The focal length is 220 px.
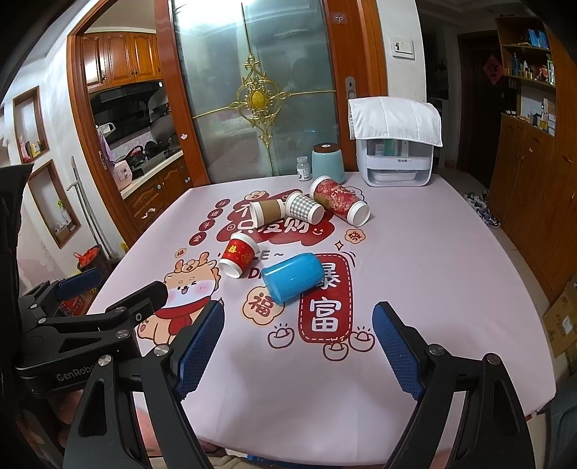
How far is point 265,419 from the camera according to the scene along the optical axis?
245mm

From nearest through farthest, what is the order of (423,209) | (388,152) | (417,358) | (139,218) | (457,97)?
1. (417,358)
2. (423,209)
3. (388,152)
4. (139,218)
5. (457,97)

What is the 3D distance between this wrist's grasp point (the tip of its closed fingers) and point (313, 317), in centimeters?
26.0

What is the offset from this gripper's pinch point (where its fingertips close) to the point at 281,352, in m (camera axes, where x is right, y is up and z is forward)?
(-0.029, -0.132, 0.200)

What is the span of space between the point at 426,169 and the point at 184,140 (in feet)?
3.253

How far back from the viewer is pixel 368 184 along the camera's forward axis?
2.402 ft

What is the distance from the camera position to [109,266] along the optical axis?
126.1 centimetres

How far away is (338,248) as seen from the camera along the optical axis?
19.70 inches

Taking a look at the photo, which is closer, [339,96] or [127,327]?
[127,327]

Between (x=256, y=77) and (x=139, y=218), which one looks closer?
(x=256, y=77)

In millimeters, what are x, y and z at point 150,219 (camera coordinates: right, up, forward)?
(-1207, 234, 1510)

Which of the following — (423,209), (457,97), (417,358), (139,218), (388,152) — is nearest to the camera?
(417,358)

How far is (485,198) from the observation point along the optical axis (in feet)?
5.814

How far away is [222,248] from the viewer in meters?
0.561

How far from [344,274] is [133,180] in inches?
74.30

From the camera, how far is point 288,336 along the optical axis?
0.352 m

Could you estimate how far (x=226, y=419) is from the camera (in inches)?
9.61

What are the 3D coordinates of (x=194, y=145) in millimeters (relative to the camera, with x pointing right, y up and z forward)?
(-467, 457, 840)

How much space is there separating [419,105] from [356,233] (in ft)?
1.611

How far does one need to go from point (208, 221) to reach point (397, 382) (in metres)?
0.674

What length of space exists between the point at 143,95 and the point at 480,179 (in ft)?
14.256

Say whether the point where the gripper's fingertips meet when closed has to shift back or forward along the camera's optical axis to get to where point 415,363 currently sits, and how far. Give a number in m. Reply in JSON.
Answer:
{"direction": "back", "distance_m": 0.059}

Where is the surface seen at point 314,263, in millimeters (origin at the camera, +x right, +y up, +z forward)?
(29, -29, 398)

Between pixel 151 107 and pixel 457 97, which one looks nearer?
pixel 151 107

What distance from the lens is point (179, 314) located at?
0.407 meters

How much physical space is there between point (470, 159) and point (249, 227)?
3389mm

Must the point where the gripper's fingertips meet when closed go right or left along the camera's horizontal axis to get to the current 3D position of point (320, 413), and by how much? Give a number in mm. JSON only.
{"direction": "right", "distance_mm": 30}
